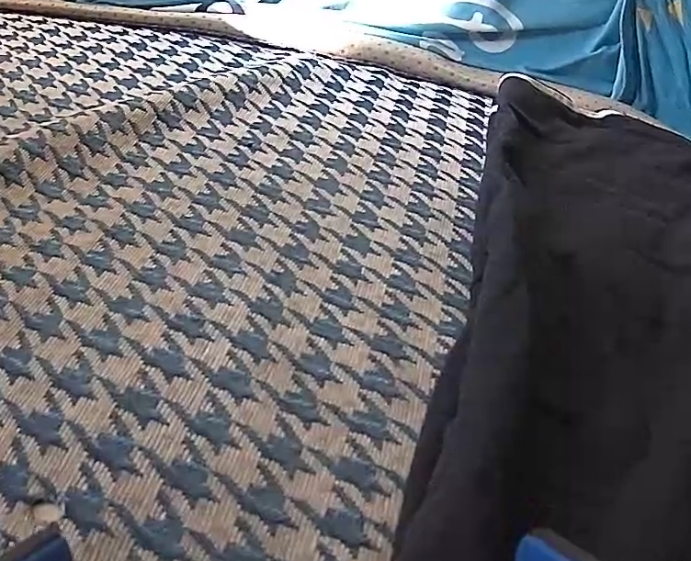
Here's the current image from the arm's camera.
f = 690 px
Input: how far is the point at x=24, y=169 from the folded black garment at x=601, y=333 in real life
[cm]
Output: Approximately 27.7 centimetres.
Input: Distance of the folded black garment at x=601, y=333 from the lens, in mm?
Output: Maybe 282 millimetres.
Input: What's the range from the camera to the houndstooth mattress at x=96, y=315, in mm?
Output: I'd estimate 240 millimetres.
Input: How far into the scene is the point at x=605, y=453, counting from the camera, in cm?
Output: I'd say 22.7 centimetres.
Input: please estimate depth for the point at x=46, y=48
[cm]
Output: 43.9 centimetres from the camera.
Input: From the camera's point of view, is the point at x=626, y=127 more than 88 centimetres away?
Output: No.
